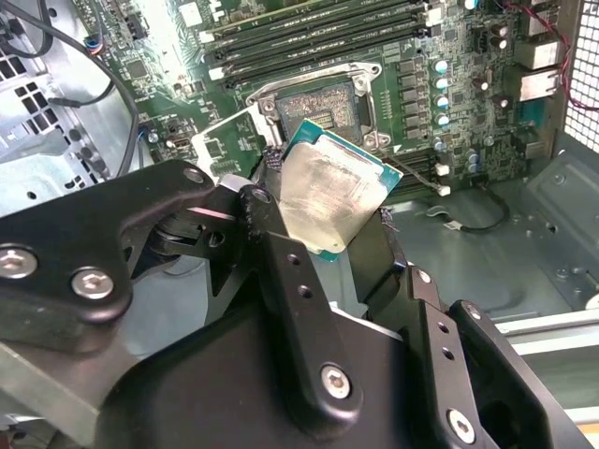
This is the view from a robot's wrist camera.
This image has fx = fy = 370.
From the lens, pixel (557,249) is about 23.7 centimeters away.
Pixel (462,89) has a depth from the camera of 27.4 centimeters.
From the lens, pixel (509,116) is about 28.5 centimeters away.
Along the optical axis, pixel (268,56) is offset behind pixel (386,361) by 18.0 centimeters.
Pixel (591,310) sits 19.7 centimeters from the camera.
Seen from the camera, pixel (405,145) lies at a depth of 30.1 centimeters.
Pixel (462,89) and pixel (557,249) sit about 13.0 centimeters from each other.
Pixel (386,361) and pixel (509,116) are 27.4 centimeters apart.
